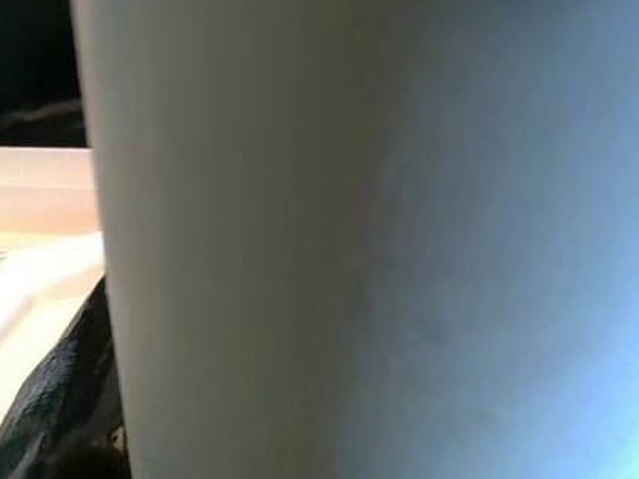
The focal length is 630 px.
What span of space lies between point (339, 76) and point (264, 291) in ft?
0.065

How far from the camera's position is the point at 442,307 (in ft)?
0.178

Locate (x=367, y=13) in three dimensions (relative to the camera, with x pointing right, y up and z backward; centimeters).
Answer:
(0.3, 1.6, -4.5)

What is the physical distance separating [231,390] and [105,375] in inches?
0.67

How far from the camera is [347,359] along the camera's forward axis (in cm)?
5.6

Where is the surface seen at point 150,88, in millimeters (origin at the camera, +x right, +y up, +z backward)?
(-14, 13, -51)

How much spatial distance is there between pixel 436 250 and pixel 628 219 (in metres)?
0.016

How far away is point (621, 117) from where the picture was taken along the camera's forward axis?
0.050 meters

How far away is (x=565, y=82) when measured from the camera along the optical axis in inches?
1.89

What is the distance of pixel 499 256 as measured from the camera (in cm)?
5.3

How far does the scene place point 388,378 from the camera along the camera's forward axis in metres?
0.057

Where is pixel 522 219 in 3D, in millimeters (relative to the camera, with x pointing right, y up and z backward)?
(16, 2, -52)

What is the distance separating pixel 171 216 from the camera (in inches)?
2.16

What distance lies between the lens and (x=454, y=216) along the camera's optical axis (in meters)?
0.051

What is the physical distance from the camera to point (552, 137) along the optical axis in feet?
0.163

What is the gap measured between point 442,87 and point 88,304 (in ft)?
0.168

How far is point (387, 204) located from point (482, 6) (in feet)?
0.053
